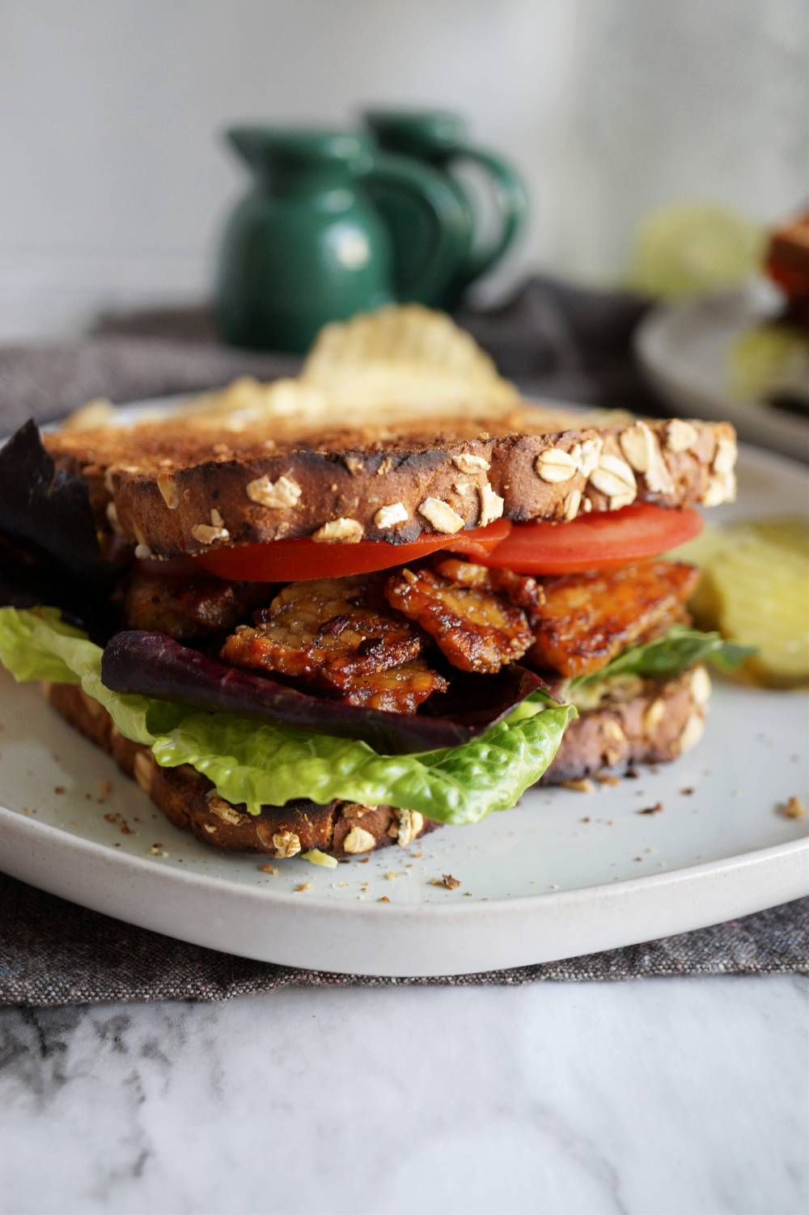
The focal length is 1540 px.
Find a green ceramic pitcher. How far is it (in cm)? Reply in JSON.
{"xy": [331, 236], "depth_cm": 49.3}
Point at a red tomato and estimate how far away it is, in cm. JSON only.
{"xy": [340, 556], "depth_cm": 26.2}
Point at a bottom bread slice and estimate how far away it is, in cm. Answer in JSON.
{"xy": [383, 827], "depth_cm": 26.1}
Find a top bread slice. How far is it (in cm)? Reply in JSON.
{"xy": [384, 474], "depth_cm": 25.7}
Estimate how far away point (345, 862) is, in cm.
26.0
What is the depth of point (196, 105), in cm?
70.2
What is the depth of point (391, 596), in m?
0.267
